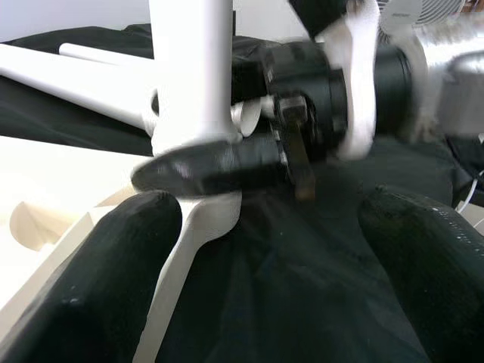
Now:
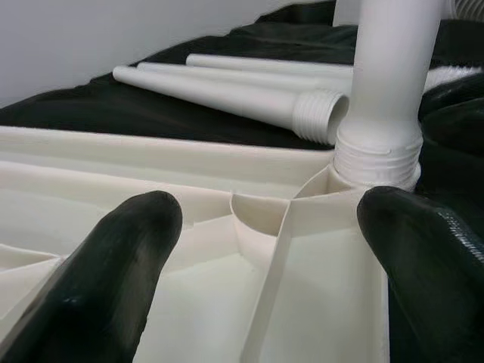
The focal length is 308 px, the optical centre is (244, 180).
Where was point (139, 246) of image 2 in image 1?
on the gripper
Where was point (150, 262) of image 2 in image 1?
on the gripper
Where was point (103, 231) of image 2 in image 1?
on the gripper
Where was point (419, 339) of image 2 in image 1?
on the gripper
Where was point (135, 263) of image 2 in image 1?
on the gripper
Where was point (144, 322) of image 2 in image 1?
on the gripper
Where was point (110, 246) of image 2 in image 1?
on the gripper
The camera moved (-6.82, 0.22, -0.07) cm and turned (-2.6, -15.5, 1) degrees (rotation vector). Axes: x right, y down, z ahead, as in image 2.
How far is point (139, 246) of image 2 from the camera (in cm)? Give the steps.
In image 1: it moves with the camera, so can't triangulate
Depth by eye ≈ 6.9 cm
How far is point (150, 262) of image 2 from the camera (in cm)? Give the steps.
In image 1: it moves with the camera, so can't triangulate
Depth by eye ≈ 7.6 cm
